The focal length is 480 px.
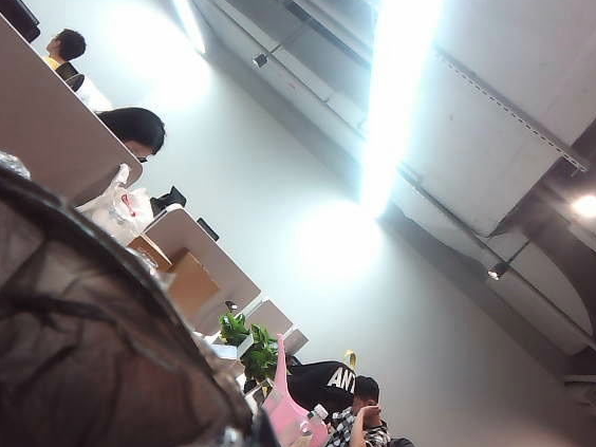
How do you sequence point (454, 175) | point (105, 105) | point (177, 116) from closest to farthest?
1. point (105, 105)
2. point (454, 175)
3. point (177, 116)

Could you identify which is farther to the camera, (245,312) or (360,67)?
(360,67)

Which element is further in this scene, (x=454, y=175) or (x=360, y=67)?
(x=360, y=67)

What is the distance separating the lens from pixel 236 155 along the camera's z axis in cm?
522.5

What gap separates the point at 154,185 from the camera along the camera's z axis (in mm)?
5073

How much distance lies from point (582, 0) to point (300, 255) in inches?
132.44

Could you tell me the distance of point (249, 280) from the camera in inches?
79.71

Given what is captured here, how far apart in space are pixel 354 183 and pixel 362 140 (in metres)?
0.751

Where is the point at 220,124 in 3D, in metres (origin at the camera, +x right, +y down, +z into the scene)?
(-0.867, -1.109, 5.369)

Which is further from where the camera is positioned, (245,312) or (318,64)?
(318,64)

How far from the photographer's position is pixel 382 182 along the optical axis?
450.5cm

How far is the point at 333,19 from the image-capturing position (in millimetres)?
4159

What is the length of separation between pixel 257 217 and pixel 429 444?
105.90 inches

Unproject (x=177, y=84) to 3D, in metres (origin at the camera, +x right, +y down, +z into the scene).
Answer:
(-1.390, -1.603, 5.544)

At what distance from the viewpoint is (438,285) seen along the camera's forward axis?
481.4 centimetres

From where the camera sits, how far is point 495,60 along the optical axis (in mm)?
2506

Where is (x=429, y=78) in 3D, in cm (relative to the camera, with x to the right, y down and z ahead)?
(81.7, -89.9, 301.1)

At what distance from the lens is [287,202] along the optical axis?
16.581 ft

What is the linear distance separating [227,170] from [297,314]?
1.718 meters

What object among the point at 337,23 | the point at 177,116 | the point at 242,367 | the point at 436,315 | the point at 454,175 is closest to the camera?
the point at 242,367

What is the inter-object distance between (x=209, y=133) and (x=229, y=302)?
3615 millimetres

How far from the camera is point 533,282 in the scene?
4147mm

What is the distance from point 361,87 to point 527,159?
212.3cm
